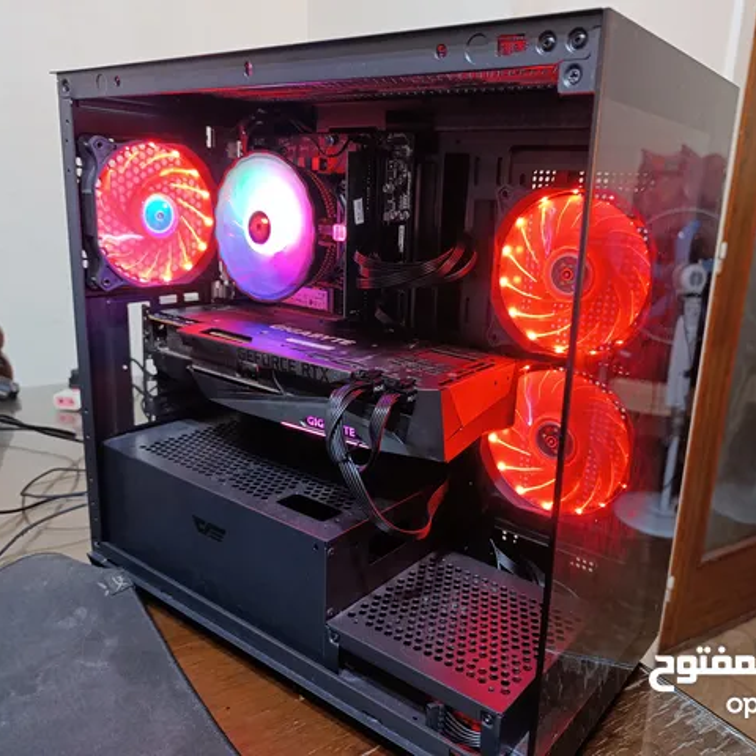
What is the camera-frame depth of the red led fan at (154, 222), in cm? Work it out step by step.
Edge pixels: (153, 140), (153, 288)
Actual size across the view ≈ 12.7 cm
Apparent size = 288 - 140 = 148 px
Focal length ≈ 670 px
Distance = focal length * actual size / apparent size = 670 * 12.7 / 148 = 57.5 cm
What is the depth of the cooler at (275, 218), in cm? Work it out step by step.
Edge pixels: (273, 152), (273, 303)
Actual size across the view ≈ 12.9 cm
Apparent size = 303 - 152 = 151 px
Distance = focal length * actual size / apparent size = 670 * 12.9 / 151 = 57.2 cm
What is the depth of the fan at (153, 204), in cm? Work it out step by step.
Edge pixels: (153, 140), (153, 288)
Actual size across the view ≈ 12.7 cm
Apparent size = 288 - 140 = 148 px
Distance = focal length * actual size / apparent size = 670 * 12.7 / 148 = 57.5 cm
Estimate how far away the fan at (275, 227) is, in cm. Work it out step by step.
Edge pixels: (273, 152), (273, 302)
Actual size across the view ≈ 12.9 cm
Apparent size = 302 - 152 = 150 px
Distance = focal length * actual size / apparent size = 670 * 12.9 / 150 = 57.6 cm
